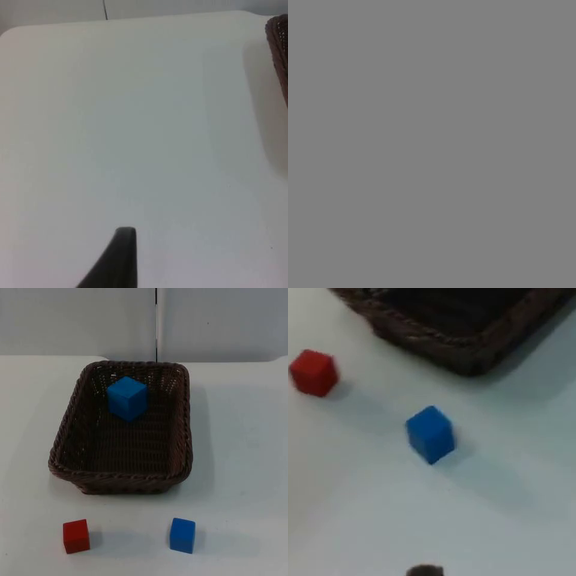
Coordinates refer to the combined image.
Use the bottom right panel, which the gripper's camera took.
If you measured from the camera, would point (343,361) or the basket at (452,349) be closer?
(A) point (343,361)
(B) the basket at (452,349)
B
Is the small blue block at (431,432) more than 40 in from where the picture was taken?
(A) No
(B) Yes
A
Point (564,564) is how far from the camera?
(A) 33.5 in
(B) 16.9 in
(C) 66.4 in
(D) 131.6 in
B
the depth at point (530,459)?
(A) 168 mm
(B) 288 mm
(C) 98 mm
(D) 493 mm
D
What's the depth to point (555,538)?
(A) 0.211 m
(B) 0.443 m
B
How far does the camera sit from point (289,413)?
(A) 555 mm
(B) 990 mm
A
